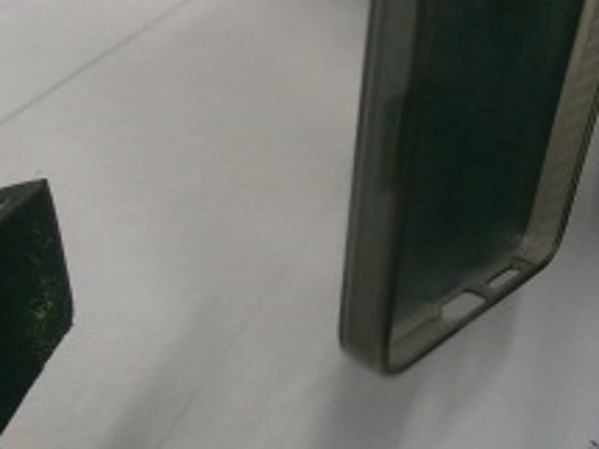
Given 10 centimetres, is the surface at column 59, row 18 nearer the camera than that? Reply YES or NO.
NO

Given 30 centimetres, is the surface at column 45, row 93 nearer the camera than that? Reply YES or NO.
YES

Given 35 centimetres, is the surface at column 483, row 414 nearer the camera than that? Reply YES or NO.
YES

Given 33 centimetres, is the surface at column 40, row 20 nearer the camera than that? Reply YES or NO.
YES

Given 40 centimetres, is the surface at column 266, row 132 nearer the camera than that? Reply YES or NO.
YES

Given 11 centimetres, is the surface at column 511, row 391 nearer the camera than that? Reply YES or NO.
NO

